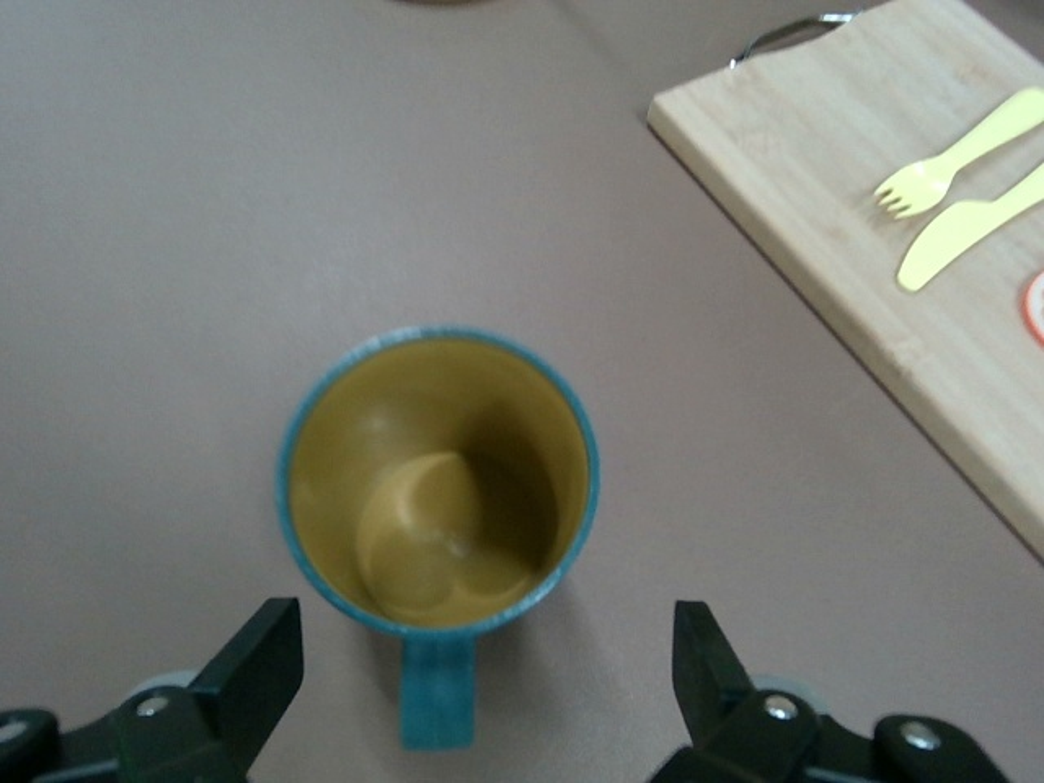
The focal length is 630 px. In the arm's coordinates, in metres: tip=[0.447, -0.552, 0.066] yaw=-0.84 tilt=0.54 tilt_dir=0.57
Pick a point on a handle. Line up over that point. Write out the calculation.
Handle: at (436, 694)
Going straight down, the gripper lands at: (487, 637)
Gap right in the image ≈ -0.012 m
Gap up in the image ≈ -0.013 m
Image right, in the arm's axes = (cos(yaw), sin(yaw)) = (cos(-0.84), sin(-0.84)) = (0.667, -0.745)
Image up, in the arm's axes = (-sin(yaw), cos(yaw)) = (0.745, 0.667)
Move = gap right × image right + gap up × image up = -0.012 × (0.667, -0.745) + (-0.013) × (0.745, 0.667) = (-0.018, 0.000) m
Target = tip + move = (0.447, -0.552) + (-0.018, 0.000) = (0.429, -0.552) m
Distance to move = √((-0.018)² + 0.000²) = 0.018 m
Lined up before moving (within 0.02 m)? 0.018 < 0.02, so yes
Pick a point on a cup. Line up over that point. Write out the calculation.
Cup: at (436, 473)
Going straight down, the gripper lands at: (487, 637)
Gap right in the image ≈ -0.019 m
Gap up in the image ≈ 0.070 m
Image right, in the arm's axes = (cos(yaw), sin(yaw)) = (cos(-0.84), sin(-0.84)) = (0.667, -0.745)
Image up, in the arm's axes = (-sin(yaw), cos(yaw)) = (0.745, 0.667)
Move = gap right × image right + gap up × image up = -0.019 × (0.667, -0.745) + 0.070 × (0.745, 0.667) = (0.039, 0.061) m
Target = tip + move = (0.447, -0.552) + (0.039, 0.061) = (0.486, -0.491) m
Distance to move = √(0.039² + 0.061²) = 0.072 m
Lined up before moving (within 0.02 m)? 0.072 ≥ 0.02, so no
